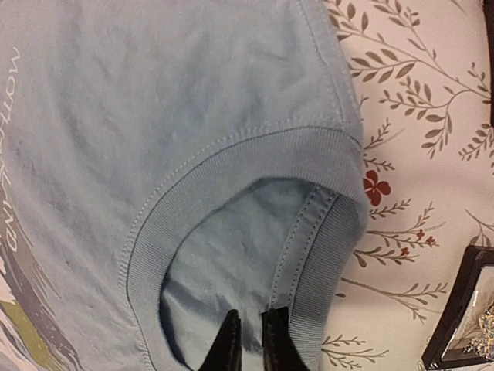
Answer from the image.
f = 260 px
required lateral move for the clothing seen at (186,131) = left
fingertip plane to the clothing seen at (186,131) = 4.6 centimetres
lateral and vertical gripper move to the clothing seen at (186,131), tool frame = 2.7 centimetres to the left, 6.1 centimetres up
